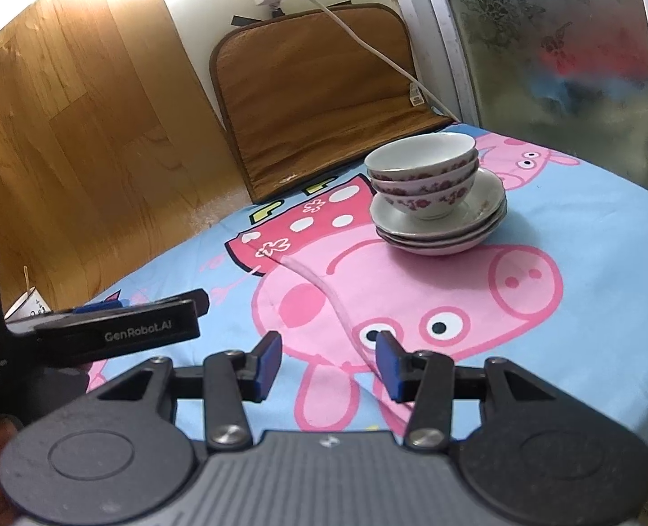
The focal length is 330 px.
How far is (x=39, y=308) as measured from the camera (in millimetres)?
408

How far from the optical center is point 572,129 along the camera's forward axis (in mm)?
392

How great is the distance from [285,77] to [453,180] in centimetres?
39.5

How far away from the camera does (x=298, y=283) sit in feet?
0.958

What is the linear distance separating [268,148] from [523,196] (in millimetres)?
407

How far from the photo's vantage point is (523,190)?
280mm

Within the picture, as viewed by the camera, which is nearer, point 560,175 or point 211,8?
point 560,175

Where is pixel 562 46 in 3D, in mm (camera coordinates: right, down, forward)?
(344, -310, 312)

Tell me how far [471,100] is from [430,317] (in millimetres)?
539

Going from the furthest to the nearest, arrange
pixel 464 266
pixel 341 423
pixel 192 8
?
1. pixel 192 8
2. pixel 464 266
3. pixel 341 423

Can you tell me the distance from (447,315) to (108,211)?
0.554 meters

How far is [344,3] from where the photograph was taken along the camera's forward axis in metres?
0.473

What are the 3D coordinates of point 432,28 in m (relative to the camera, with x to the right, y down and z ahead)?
(0.207, -0.450, 0.503)

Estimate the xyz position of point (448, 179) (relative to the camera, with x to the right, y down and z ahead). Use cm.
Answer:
(8.6, -5.8, 21.6)

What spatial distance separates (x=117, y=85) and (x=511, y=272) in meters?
0.582

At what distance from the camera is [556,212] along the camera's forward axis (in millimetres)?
241

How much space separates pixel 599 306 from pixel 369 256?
0.191 m

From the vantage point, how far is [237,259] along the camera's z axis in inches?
14.71

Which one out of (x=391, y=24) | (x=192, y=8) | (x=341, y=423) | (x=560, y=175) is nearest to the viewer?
(x=341, y=423)

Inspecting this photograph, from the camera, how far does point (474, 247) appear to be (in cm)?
24.8

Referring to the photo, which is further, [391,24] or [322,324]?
[391,24]

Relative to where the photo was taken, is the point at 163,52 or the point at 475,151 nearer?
the point at 475,151

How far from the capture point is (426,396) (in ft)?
0.232
